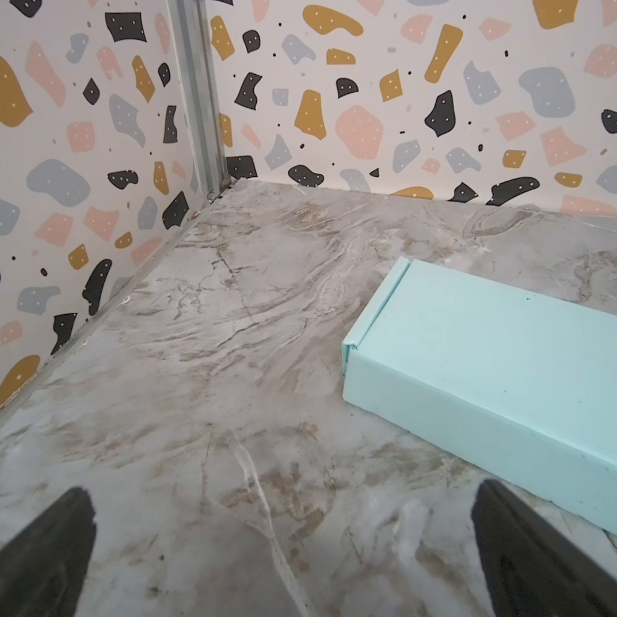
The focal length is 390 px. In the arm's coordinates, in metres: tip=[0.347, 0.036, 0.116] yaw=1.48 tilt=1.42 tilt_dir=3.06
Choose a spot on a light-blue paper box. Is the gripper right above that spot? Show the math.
Light-blue paper box: at (532, 383)
Spot straight below the gripper: below the image
Gap right in the image ≈ 0.129 m
Gap up in the image ≈ 0.088 m
Image right, in the arm's axes = (cos(yaw), sin(yaw)) = (cos(1.48), sin(1.48)) = (0.091, 0.996)
Image up, in the arm's axes = (-sin(yaw), cos(yaw)) = (-0.996, 0.091)
Move = gap right · image right + gap up · image up = 0.129 · (0.091, 0.996) + 0.088 · (-0.996, 0.091) = (-0.076, 0.136) m
Target = tip + move = (0.347, 0.036) + (-0.076, 0.136) = (0.271, 0.172) m
Length of the move = √((-0.076)² + 0.136²) = 0.156 m
Lined up (within 0.02 m)? 0.156 ≥ 0.02, so no
